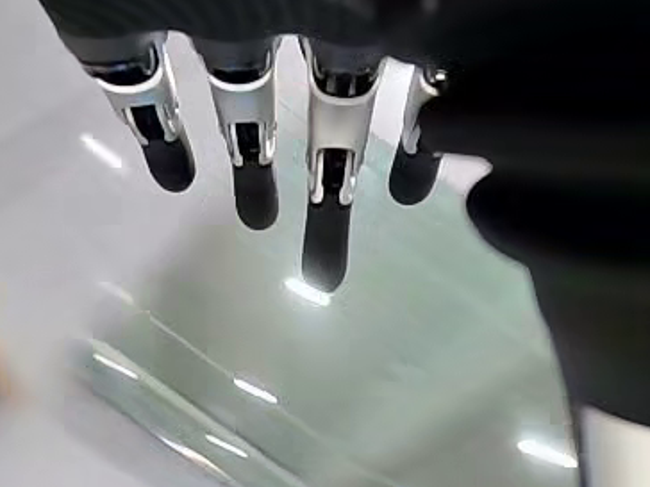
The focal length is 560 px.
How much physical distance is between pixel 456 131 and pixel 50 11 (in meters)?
0.061

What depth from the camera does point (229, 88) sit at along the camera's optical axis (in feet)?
0.426

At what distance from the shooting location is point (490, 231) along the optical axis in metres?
0.066

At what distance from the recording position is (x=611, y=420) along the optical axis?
2.69 inches

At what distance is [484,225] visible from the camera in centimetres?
6.6

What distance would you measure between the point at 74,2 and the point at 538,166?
0.063 meters

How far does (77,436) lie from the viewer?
0.484m

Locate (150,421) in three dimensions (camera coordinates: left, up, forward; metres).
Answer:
(0.170, -0.176, 0.518)

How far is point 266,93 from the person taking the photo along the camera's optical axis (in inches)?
5.32

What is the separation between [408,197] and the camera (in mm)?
176

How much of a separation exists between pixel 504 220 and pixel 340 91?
8.5 centimetres

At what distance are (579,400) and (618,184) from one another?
0.102 ft

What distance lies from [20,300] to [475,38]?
0.578m

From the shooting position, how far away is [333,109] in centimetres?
14.5

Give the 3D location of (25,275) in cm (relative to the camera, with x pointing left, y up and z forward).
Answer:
(30.3, -3.4, 54.7)

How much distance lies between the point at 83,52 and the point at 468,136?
7.3 centimetres

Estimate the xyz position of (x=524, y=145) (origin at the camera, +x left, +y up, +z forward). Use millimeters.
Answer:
(-20, 10, 57)

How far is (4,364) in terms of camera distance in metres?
0.493
